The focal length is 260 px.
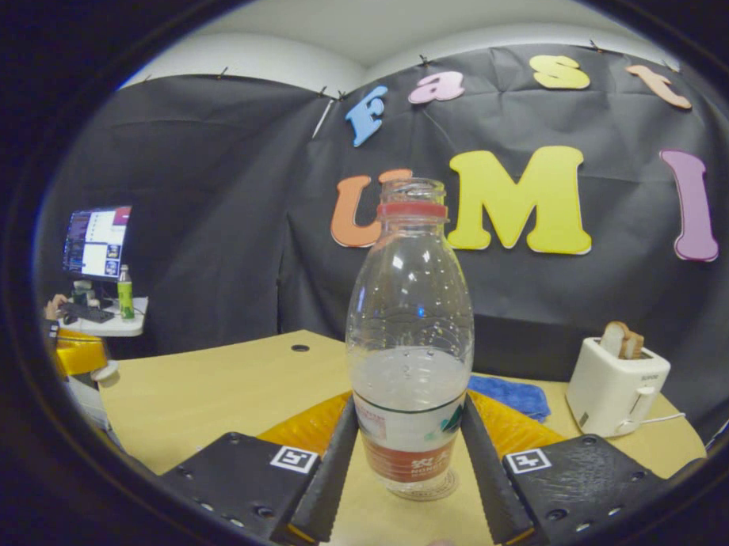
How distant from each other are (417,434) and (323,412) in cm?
4.8

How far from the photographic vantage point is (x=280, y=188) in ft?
3.86

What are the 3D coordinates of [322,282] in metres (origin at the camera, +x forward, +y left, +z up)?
(0.957, 0.160, -0.038)

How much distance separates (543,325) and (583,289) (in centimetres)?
13.2

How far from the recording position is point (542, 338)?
0.44m

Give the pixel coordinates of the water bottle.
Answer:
[410,361]

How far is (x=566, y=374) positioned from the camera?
40.5cm

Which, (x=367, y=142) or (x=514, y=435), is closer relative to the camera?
(x=514, y=435)

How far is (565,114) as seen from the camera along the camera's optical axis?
0.39m

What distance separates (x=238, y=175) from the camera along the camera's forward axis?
1.01 metres

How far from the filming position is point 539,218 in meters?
0.46

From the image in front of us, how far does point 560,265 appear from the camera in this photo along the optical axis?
42.3 cm

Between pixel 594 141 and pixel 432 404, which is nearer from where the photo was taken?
pixel 432 404

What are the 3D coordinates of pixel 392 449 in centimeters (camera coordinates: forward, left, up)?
(9.7, -0.9, -10.0)

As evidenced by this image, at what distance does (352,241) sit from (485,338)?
552 mm

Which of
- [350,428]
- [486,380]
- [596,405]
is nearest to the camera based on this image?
[350,428]

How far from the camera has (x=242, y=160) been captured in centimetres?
101.2

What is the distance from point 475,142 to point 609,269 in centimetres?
53.0
